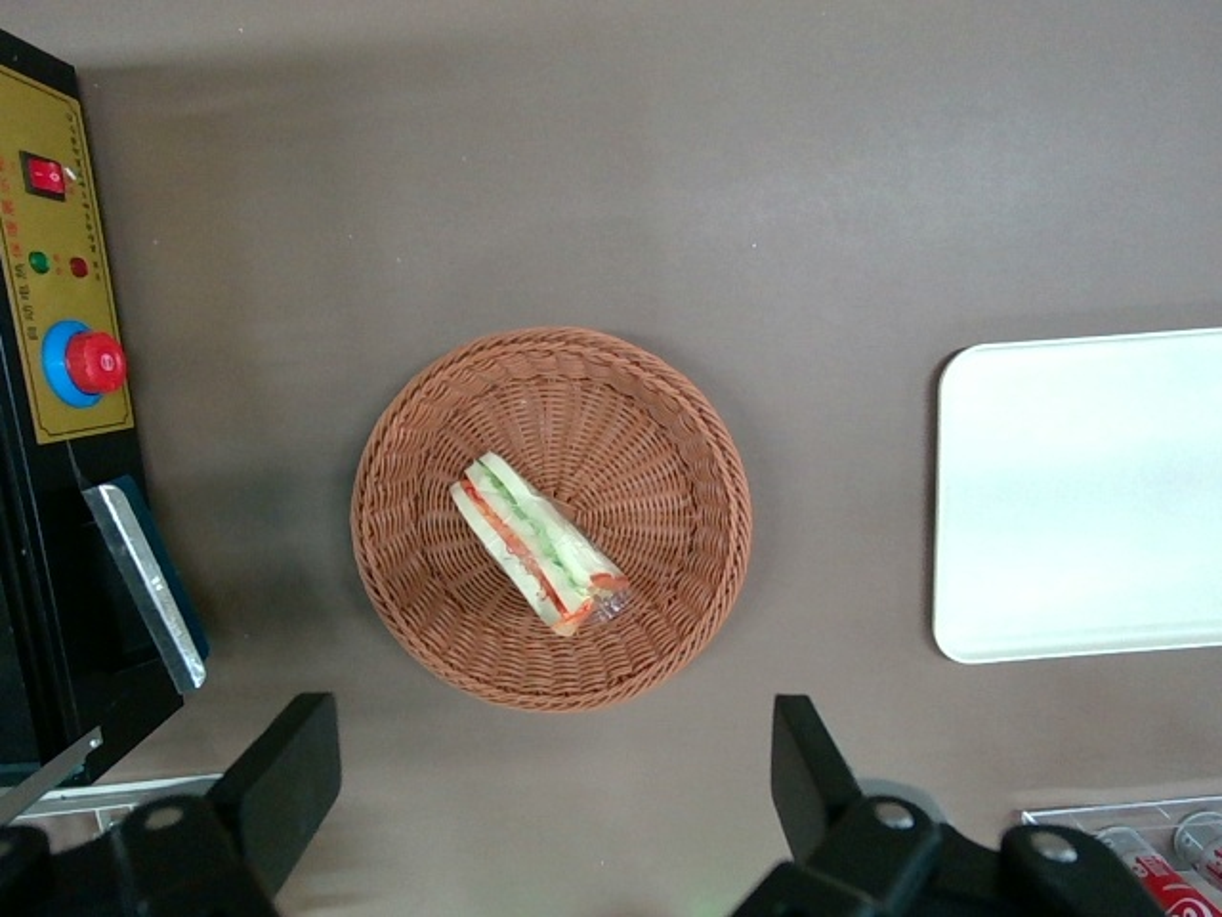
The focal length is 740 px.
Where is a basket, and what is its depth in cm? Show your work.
Location: (669, 409)
Edge pixels: (352, 519), (751, 519)
Size in the image = 751 - 352 = 399 px
Physical size ≈ 29.1 cm
Depth = focal length · physical size / size in the image = 740 · 29.1 / 399 = 54.0 cm
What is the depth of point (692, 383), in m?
0.576
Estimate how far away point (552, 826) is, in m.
0.658
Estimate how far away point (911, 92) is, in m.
0.534
